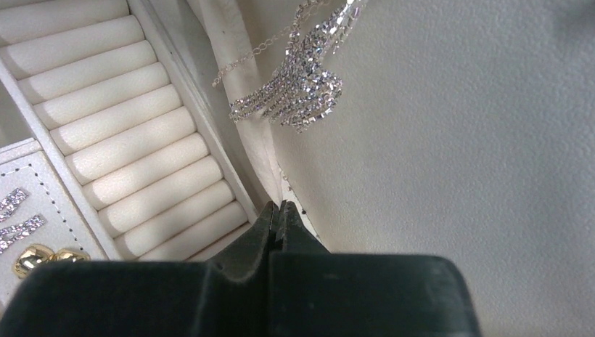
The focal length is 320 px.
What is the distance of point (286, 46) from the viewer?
12.0cm

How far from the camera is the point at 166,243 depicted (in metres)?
0.147

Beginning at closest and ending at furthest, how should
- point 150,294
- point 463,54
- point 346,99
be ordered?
point 150,294
point 463,54
point 346,99

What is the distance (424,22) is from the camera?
0.085 metres

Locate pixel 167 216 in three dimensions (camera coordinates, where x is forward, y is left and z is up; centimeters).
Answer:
(14.9, 6.2, -2.3)

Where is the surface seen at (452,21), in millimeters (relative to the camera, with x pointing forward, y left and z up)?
(81, -40, 38)

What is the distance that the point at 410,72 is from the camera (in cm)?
9.2

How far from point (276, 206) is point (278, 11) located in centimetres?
8.1

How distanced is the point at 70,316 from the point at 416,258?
35 millimetres

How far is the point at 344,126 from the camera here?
0.387ft

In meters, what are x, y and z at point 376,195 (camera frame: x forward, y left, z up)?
(0.123, -0.031, -0.010)

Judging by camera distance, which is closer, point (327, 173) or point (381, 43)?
point (381, 43)

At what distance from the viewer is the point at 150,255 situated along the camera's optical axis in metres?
0.143

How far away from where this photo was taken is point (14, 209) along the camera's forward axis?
121 millimetres

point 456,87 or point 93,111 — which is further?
point 93,111

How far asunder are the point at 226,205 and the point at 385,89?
0.318 ft

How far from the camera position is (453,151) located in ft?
0.315

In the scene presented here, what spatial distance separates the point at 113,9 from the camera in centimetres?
15.3

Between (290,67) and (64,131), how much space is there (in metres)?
0.103

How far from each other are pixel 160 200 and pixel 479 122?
0.440 feet

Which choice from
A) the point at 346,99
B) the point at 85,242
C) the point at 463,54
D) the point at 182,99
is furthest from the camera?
the point at 182,99

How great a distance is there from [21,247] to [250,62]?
11.8 cm
